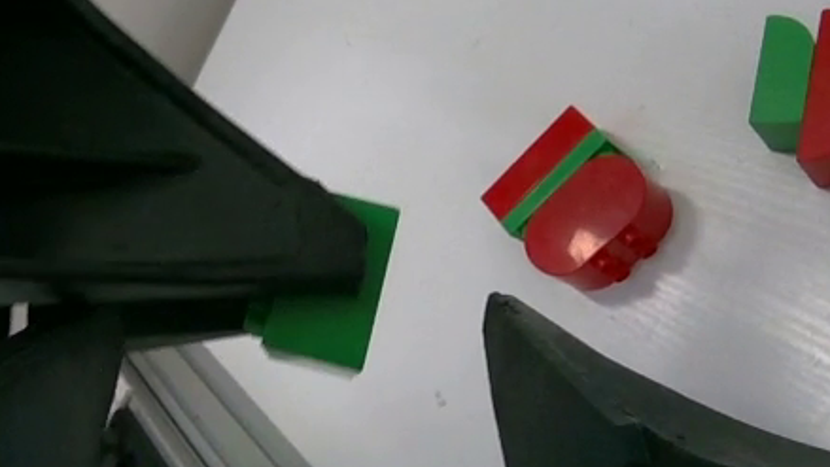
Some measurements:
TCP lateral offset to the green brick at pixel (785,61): 19 centimeters to the right
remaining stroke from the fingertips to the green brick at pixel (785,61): 16 centimeters
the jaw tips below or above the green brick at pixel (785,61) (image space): below
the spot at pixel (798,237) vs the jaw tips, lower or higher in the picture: higher
